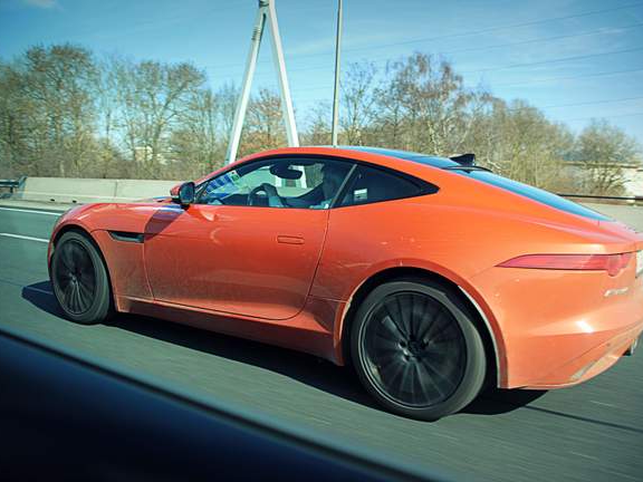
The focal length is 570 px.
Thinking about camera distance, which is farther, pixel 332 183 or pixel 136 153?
pixel 136 153

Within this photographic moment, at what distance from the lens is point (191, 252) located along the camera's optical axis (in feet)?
12.5

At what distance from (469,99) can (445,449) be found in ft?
118

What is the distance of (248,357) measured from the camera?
376cm

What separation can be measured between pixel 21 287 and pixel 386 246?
14.0 feet

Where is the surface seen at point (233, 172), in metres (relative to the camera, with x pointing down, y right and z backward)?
(-0.48, -0.62, -4.00)

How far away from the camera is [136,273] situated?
413cm

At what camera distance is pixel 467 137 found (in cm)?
3606

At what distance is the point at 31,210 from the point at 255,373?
45.1 ft

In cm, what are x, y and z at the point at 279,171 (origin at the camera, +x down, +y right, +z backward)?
(-48, -28, -386)

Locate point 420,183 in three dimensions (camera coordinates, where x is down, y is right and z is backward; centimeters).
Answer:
(-32, 56, -318)

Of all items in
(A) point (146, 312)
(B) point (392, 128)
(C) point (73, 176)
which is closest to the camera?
(A) point (146, 312)

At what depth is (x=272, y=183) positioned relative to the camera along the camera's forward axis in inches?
151

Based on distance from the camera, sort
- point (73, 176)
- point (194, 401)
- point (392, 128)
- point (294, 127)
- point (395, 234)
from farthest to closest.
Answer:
point (392, 128)
point (73, 176)
point (294, 127)
point (395, 234)
point (194, 401)

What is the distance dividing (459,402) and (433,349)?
28 cm

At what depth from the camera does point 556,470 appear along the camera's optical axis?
239 cm

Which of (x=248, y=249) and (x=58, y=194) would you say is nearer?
(x=248, y=249)

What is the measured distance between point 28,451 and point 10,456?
2cm

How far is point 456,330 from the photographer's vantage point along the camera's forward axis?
281 centimetres

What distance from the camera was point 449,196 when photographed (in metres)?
3.06

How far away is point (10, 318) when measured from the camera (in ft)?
14.8

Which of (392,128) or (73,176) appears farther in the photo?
(392,128)

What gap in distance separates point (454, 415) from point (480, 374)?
1.19 ft
